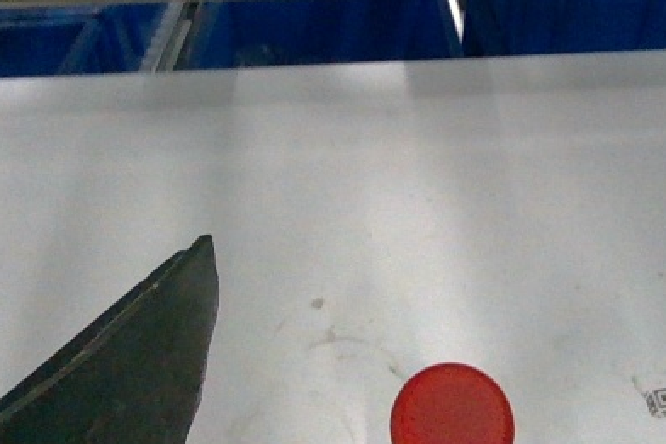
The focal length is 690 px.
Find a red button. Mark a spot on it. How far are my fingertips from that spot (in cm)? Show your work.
Where the fingertips would meet: pixel (491, 277), depth ≈ 10.0 cm
Red button: pixel (452, 429), depth ≈ 20.4 cm
Forward = object depth - fingertip depth = 20.4 - 10.0 = 10.4 cm
Right of the fingertips ≈ -0.2 cm
Down from the fingertips ≈ 6.9 cm
Straight-line distance = √(forward² + right² + down²) = √(10.4² + (-0.2)² + 6.9²) = 12.5 cm
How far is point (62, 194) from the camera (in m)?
0.358
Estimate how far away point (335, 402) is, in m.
0.283
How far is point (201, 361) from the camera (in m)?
0.095
